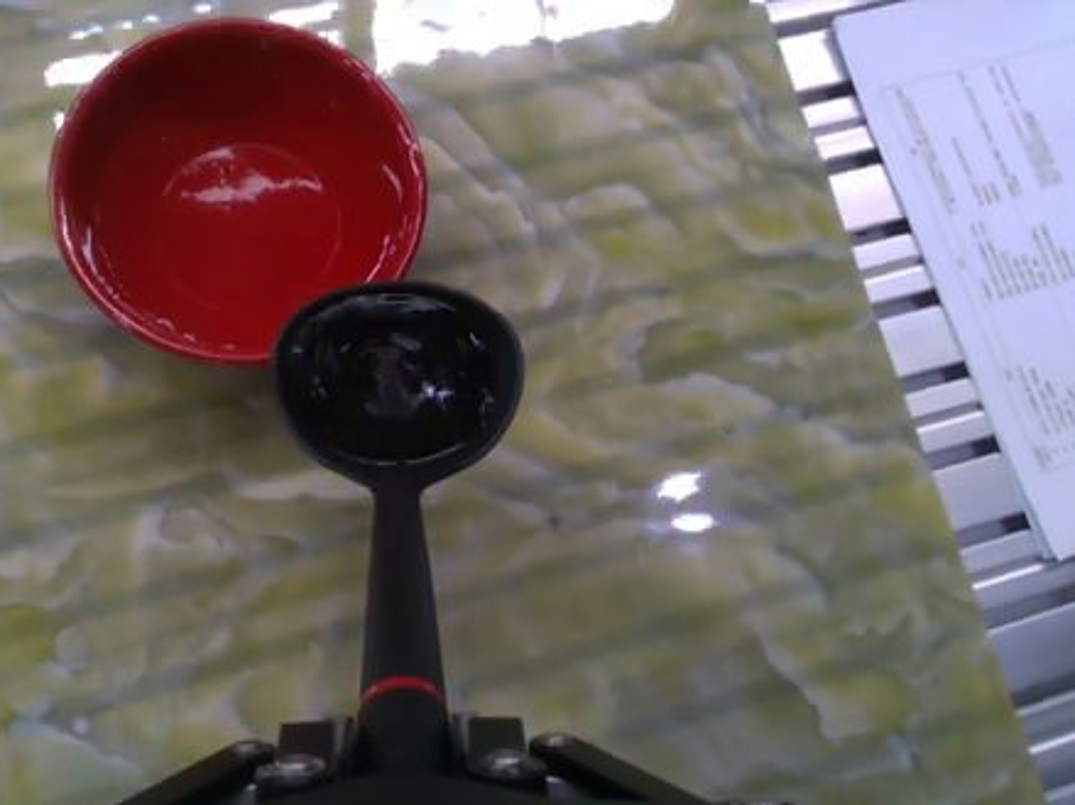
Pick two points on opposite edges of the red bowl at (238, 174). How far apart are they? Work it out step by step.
Real size ≈ 16.2 cm
Edges: (78, 282), (386, 86)
Size in the image = √((386 − 78)² + (282 − 86)²) = 365 px
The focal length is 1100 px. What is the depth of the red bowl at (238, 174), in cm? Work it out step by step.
Distance = focal length × real size / size in the image = 1100 × 16.2 / 365 = 48.8 cm
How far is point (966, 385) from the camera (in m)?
0.556
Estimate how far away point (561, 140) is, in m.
0.561
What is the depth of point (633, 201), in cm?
55.8
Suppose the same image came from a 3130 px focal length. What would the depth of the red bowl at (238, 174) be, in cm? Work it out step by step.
Distance = focal length × real size / size in the image = 3130 × 16.2 / 365 = 138.9 cm
